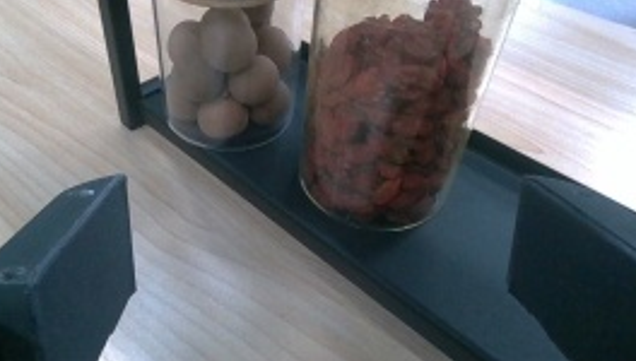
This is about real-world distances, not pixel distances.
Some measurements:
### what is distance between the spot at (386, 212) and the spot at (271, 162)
0.058 m.

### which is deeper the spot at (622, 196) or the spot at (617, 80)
The spot at (617, 80).

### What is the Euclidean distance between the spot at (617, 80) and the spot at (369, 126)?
0.226 m.

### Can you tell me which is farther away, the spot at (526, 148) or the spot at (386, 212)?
The spot at (526, 148).

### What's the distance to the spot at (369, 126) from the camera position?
0.170 m.

